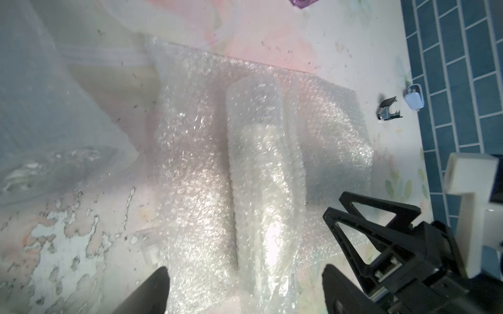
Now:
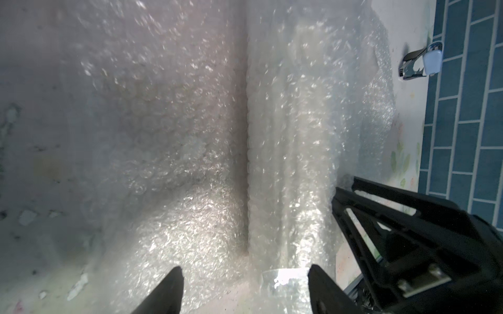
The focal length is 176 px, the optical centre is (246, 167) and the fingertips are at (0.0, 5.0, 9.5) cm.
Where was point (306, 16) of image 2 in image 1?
[262, 122]
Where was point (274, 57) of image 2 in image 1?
[244, 145]
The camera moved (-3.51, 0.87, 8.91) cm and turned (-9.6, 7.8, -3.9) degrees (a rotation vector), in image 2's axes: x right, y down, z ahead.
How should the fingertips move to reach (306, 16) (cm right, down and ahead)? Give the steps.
Same point in image 1: (262, 122)
Lens distortion: small
Corrected for the turn = (262, 122) rotated by (9.6, -7.8, 3.9) degrees = (242, 90)
Disparity in y = 90 - 16 = 74 px
Pixels from centre = 90 - 167 = -77 px
Depth = (focal length * move down - pixels from centre * move ahead) / disparity = (176 * 0.87 - (-77) * 8.91) / 74 = (153.12 - (-686.07)) / 74 = 839.19 / 74 = 11.3 cm
Right of the camera ≈ 3.9 cm
Down from the camera ≈ -9.1 cm
From the fingertips = (right, down, depth) - fingertips = (3.9, -9.1, 11.3) - (0.0, 5.0, 9.5) = (3.9, -14.1, 1.8) cm
Would closing now pinch that exact spot? no
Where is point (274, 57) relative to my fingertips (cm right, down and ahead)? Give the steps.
Same point in image 1: (244, 145)
Lens distortion: small
Corrected for the turn = (244, 145) rotated by (9.6, -7.8, 3.9) degrees = (222, 113)
Disparity in y = 113 - 57 = 56 px
Pixels from centre = 113 - 167 = -54 px
Depth = (focal length * move down - pixels from centre * move ahead) / disparity = (176 * 0.87 - (-54) * 8.91) / 56 = (153.12 - (-481.14)) / 56 = 634.26 / 56 = 11.3 cm
Right of the camera ≈ 1.8 cm
Down from the camera ≈ -6.6 cm
From the fingertips = (right, down, depth) - fingertips = (1.8, -6.6, 11.3) - (0.0, 5.0, 9.5) = (1.8, -11.6, 1.8) cm
Would closing now pinch that exact spot? no
